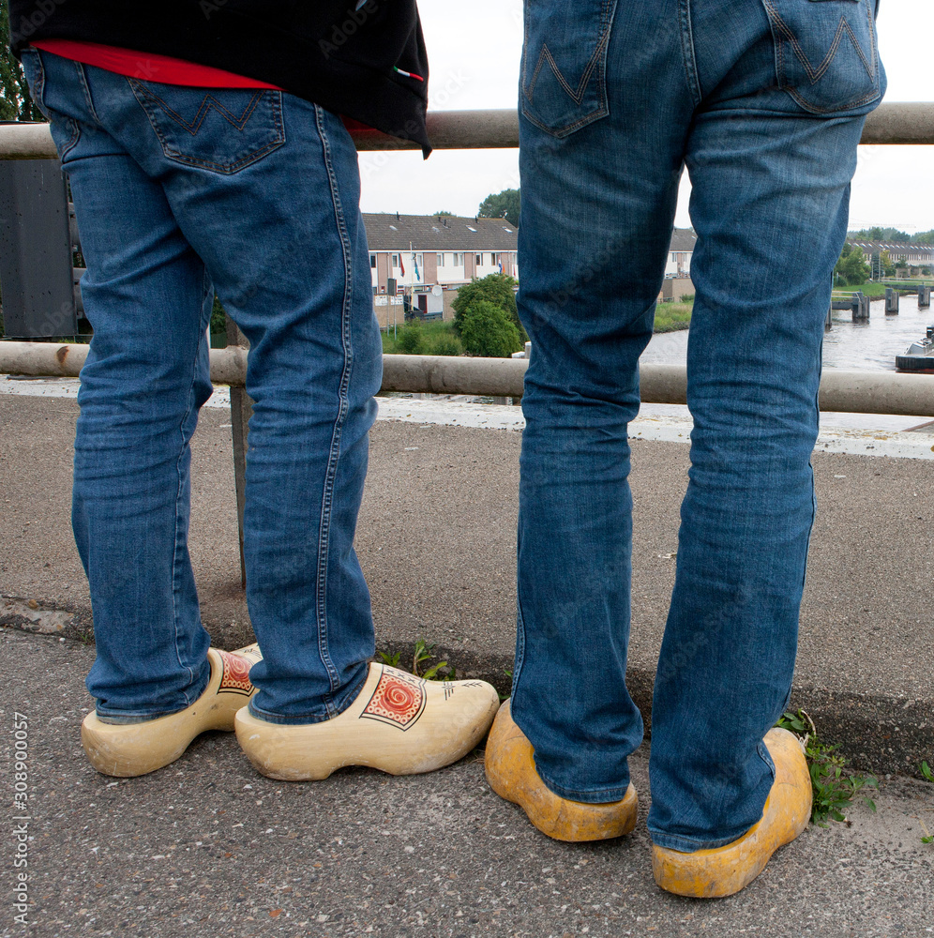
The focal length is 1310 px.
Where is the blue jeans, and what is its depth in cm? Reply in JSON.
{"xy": [155, 378], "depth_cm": 196.6}
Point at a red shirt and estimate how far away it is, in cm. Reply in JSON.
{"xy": [147, 66], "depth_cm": 181.2}
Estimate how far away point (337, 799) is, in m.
1.98
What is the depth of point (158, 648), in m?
2.02
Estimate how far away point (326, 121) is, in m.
1.86
